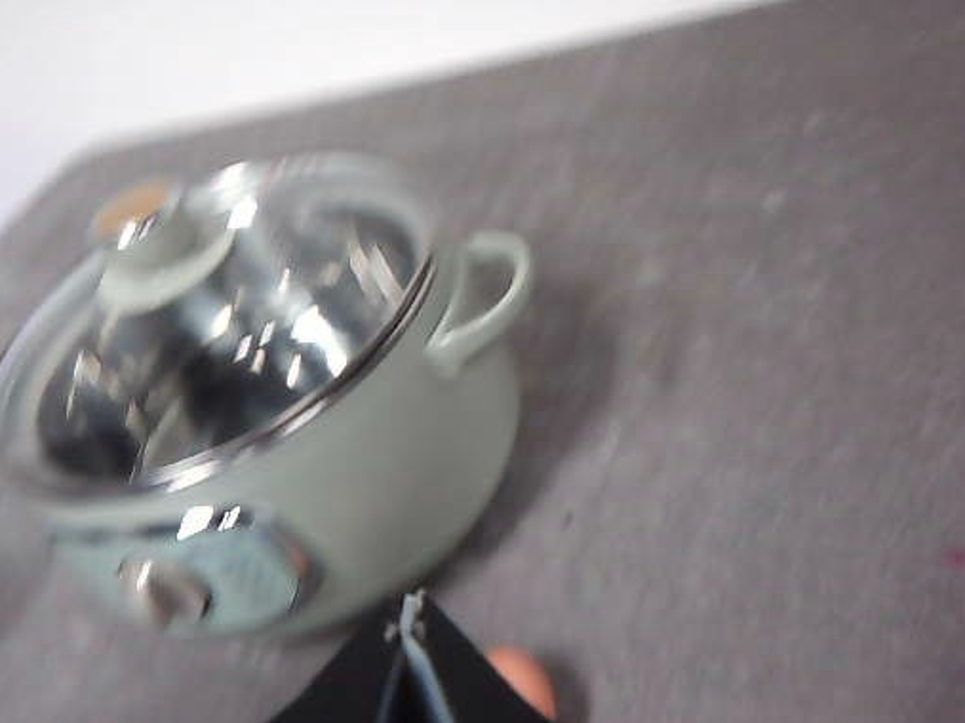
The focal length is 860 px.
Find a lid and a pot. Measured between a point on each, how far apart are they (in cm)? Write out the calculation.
Lid: at (284, 314), depth: about 50.6 cm
Pot: at (267, 493), depth: about 33.4 cm
Offset in the image plane: about 9.9 cm
Depth offset = 50.6 - 33.4 = 17.2 cm
Distance = sqrt(offset in the image plane^2 + depth offset^2) = sqrt(9.9^2 + 17.2^2) = 19.8 cm
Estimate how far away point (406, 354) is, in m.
0.348
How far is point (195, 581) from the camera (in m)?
0.354
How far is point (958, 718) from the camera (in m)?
0.301
